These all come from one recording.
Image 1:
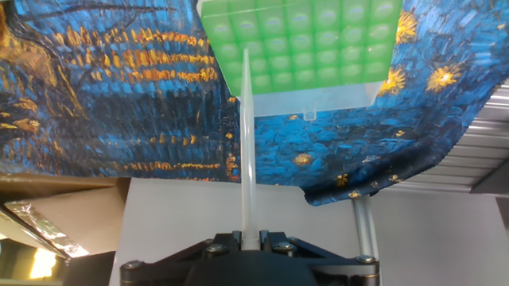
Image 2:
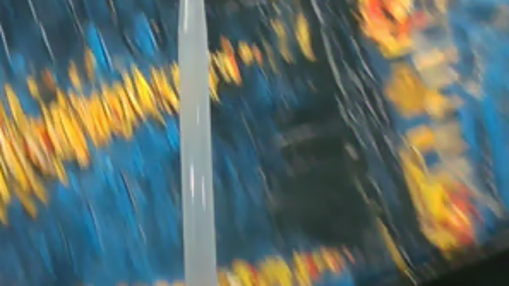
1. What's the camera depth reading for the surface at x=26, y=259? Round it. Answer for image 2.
Roughly 15 inches
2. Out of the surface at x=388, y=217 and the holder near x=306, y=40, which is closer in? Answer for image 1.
The holder near x=306, y=40
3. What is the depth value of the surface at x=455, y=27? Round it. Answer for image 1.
Roughly 16 inches
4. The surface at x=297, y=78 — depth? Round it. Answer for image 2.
Roughly 13 inches
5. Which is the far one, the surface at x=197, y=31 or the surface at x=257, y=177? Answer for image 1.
The surface at x=257, y=177
